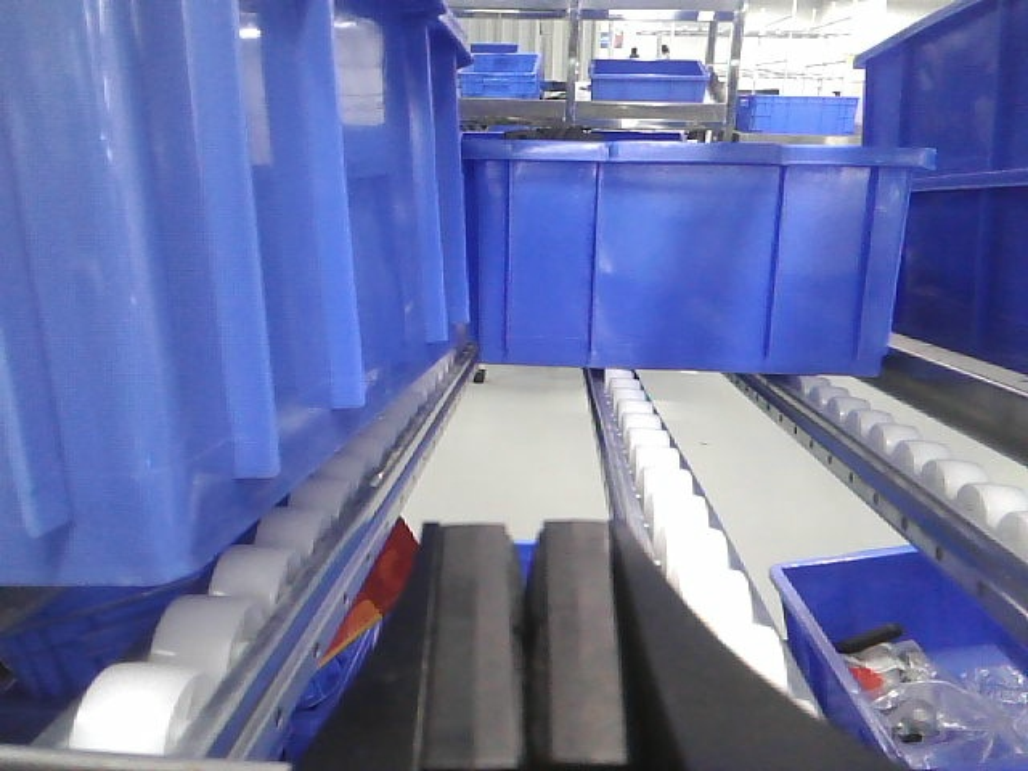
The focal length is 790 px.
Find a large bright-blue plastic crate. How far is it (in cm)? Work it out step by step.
Position in the image: (669, 256)
Opposite edges: (689, 366), (697, 144)
Size in pixels = √((697 − 689)² + (366 − 144)²) = 222 px
Physical size ≈ 17.0 cm
Depth = focal length × physical size / size in pixels = 790 × 17.0 / 222 = 60.5 cm
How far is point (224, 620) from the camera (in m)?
0.238
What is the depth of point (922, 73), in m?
0.717
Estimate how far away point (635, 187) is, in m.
0.593
